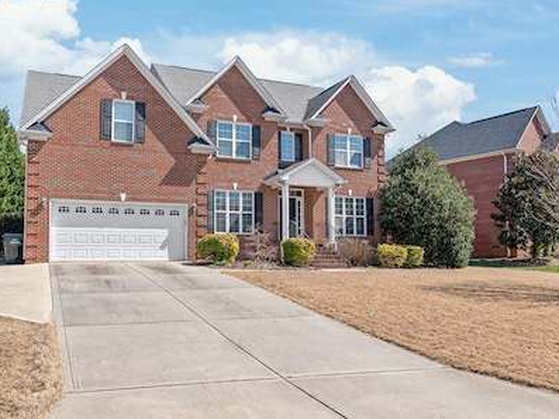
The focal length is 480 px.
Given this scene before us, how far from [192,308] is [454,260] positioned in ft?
48.8

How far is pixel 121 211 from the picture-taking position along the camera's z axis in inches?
690

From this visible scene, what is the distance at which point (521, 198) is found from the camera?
24.8 m

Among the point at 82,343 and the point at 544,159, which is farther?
the point at 544,159

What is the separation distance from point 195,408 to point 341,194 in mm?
18900

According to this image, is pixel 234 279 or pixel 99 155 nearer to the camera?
pixel 234 279

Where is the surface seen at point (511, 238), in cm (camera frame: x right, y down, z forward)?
(1141, 148, 2553)

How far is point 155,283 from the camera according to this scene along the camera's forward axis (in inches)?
467

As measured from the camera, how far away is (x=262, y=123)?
70.9 ft

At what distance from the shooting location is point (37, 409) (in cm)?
422

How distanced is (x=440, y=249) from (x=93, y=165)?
1464cm

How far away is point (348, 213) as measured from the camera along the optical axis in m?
23.1

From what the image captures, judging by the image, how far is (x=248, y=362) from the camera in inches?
246

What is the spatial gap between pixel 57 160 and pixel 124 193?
2635mm

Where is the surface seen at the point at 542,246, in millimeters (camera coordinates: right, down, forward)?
(12900, 1893, 25624)

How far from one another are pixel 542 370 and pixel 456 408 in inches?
80.0

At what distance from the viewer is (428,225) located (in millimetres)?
21459

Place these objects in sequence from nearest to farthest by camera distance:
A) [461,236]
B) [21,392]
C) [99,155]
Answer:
[21,392] < [99,155] < [461,236]

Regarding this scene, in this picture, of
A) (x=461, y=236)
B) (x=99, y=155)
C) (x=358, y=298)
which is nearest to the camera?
(x=358, y=298)

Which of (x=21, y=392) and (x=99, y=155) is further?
(x=99, y=155)

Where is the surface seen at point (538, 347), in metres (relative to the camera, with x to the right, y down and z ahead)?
(3.77, 2.05, 7.53)

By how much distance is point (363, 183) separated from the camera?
23718 mm

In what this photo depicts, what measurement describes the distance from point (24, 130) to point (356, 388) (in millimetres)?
14792
